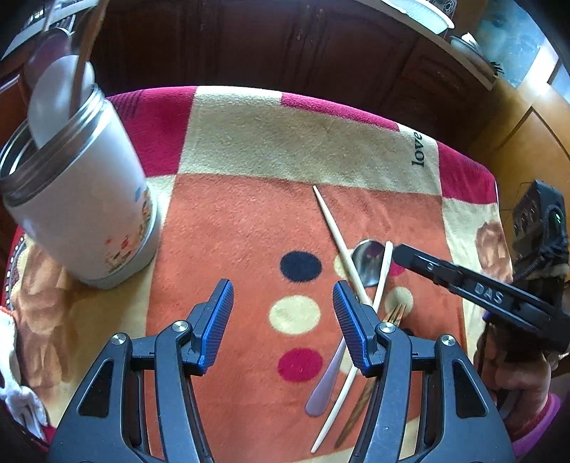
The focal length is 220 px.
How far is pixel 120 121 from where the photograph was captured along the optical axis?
0.571 ft

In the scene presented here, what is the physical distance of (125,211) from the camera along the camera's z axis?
11.0 cm

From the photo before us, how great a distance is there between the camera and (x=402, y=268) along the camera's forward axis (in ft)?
0.670

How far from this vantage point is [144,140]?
184mm

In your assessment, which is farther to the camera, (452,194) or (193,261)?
(452,194)

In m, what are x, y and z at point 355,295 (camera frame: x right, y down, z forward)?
(0.065, 0.054, 0.180)

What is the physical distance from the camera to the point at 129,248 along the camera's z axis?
12.5cm

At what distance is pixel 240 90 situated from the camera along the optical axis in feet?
0.661

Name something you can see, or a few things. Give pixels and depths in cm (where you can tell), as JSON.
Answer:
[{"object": "blanket-covered worktop", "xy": [249, 221], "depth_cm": 19.3}, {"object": "metal spoon", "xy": [367, 258], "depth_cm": 19.0}, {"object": "pale chopstick", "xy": [385, 266], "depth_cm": 18.9}, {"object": "utensil jar", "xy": [78, 199]}]

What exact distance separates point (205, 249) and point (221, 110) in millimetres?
143

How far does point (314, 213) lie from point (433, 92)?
3.309 feet

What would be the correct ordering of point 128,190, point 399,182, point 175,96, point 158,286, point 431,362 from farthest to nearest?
point 399,182, point 175,96, point 158,286, point 128,190, point 431,362

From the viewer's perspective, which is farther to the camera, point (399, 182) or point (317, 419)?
point (399, 182)

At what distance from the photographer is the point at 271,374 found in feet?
0.453

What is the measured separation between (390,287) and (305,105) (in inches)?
8.36

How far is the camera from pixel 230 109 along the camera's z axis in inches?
7.86

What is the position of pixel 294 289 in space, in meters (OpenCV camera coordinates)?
(0.010, 0.045, 0.173)

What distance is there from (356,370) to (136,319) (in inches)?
7.04
